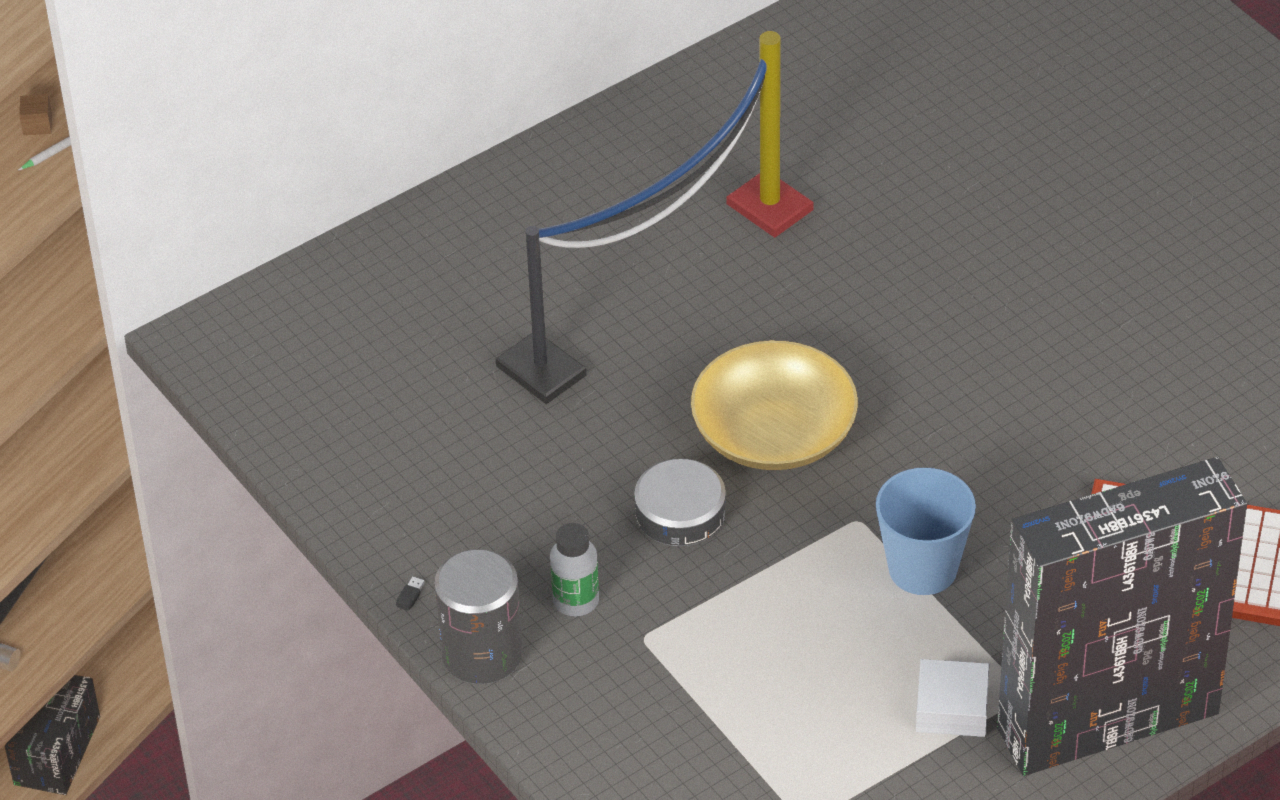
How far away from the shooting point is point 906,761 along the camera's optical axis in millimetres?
3515

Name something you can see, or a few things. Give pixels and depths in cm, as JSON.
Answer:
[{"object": "box", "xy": [1119, 614], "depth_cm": 337.6}, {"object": "bottle", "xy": [574, 571], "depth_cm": 359.0}]

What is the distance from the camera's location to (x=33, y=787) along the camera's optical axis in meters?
4.65

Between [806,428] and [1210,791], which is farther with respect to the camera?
[1210,791]

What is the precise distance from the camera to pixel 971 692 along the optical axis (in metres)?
3.53

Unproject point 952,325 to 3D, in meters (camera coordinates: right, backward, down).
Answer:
(0.306, -3.872, -0.073)

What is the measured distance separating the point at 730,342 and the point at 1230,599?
0.65m

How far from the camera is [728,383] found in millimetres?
3804

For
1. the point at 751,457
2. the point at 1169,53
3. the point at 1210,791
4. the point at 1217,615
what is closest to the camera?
the point at 1217,615

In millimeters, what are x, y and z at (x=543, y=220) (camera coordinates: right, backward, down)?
(-97, -3983, -181)

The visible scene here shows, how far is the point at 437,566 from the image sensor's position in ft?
12.08

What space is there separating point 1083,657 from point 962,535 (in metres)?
0.22

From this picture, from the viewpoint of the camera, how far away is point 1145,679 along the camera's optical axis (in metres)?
3.46

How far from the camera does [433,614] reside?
11.950ft

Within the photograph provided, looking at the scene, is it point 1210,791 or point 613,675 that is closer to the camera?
point 613,675

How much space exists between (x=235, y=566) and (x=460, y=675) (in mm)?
705

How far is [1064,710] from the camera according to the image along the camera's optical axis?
135.82 inches

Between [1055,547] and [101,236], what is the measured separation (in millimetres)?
1028
